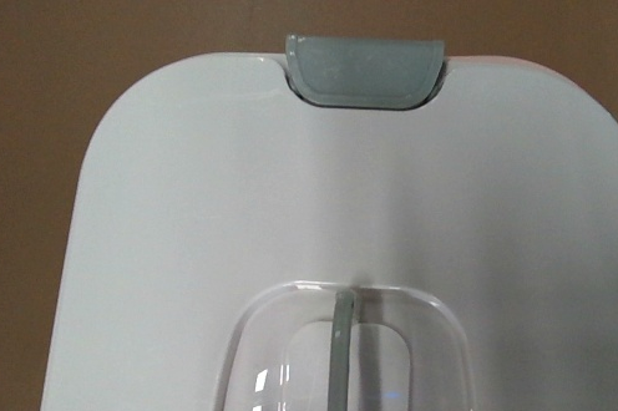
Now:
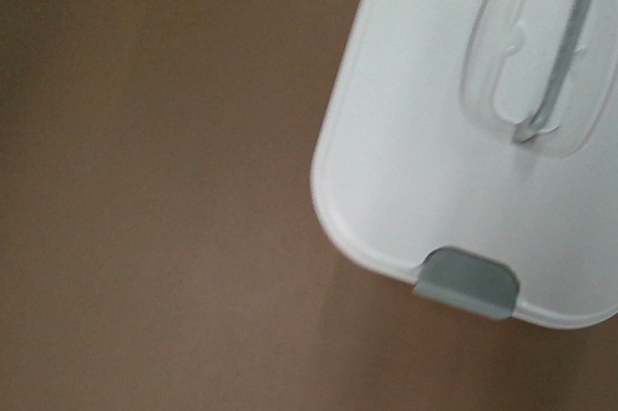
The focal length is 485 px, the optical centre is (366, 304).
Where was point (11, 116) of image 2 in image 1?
out of view
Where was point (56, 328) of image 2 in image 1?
out of view
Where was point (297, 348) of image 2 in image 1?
out of view
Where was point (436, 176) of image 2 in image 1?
out of view
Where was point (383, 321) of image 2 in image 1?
out of view
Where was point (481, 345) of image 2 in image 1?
out of view
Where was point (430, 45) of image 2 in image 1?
out of view
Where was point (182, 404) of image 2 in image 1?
out of view
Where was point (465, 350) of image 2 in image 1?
out of view
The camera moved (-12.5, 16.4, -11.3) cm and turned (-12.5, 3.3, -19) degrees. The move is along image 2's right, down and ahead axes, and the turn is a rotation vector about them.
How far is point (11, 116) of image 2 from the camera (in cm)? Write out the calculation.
Same point in image 1: out of view, so can't triangulate
Depth by eye ≈ 41.9 cm
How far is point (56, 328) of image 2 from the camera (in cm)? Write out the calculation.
Same point in image 1: out of view, so can't triangulate
Depth by eye ≈ 43.4 cm
